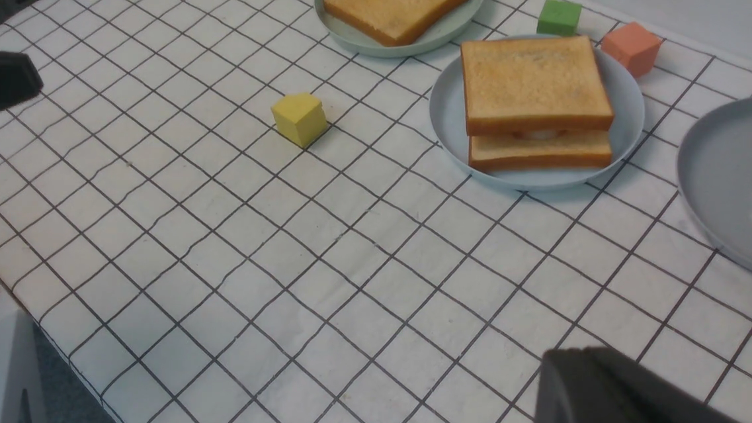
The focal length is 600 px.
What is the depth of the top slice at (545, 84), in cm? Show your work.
Actual size ~ 11.4 cm
Opposite edges: (465, 89), (601, 82)
Size in the image = sqrt((601 - 465)**2 + (89 - 82)**2) = 136 px
Depth = focal length * actual size / size in the image = 600 * 11.4 / 136 = 50.3 cm
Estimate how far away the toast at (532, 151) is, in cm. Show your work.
Actual size ~ 11.5 cm
Opposite edges: (470, 154), (610, 148)
Size in the image = sqrt((610 - 470)**2 + (154 - 148)**2) = 140 px
Depth = focal length * actual size / size in the image = 600 * 11.5 / 140 = 49.3 cm
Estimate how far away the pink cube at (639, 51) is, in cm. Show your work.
Actual size ~ 4.8 cm
Opposite edges: (614, 30), (653, 63)
Size in the image = sqrt((653 - 614)**2 + (63 - 30)**2) = 51 px
Depth = focal length * actual size / size in the image = 600 * 4.8 / 51 = 56.5 cm
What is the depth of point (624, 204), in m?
0.501
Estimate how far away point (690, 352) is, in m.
0.429
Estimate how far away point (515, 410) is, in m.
0.424
